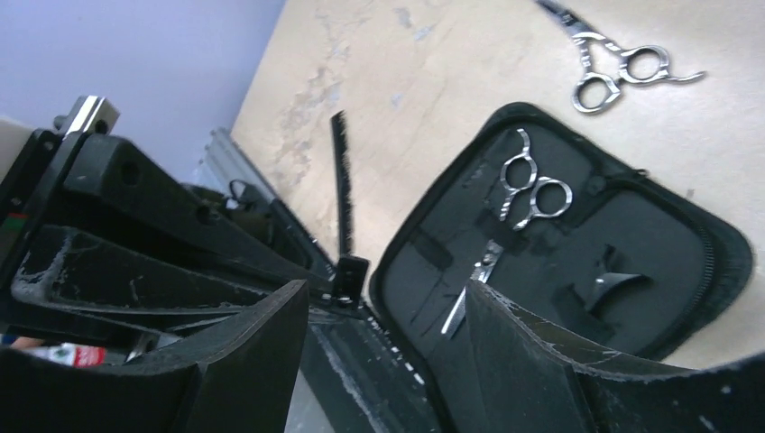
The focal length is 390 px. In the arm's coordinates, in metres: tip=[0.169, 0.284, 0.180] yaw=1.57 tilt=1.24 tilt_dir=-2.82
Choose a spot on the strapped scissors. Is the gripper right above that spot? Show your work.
Strapped scissors: pixel (583, 33)
Where the gripper would land: (552, 311)
Offset right in the picture ≈ 0.050 m
Offset up in the picture ≈ 0.192 m
Picture right, in the arm's axes = (cos(yaw), sin(yaw)) = (cos(1.57), sin(1.57)) = (0.001, 1.000)
Picture up, in the arm's axes = (-sin(yaw), cos(yaw)) = (-1.000, 0.001)
Move = offset right * picture right + offset up * picture up = 0.050 * (0.001, 1.000) + 0.192 * (-1.000, 0.001) = (-0.192, 0.050) m
Target = tip + move = (0.169, 0.284) + (-0.192, 0.050) = (-0.023, 0.334) m
Length of the move = sqrt((-0.192)^2 + 0.050^2) = 0.198 m
Lined up (within 0.02 m)? 0.198 >= 0.02, so no
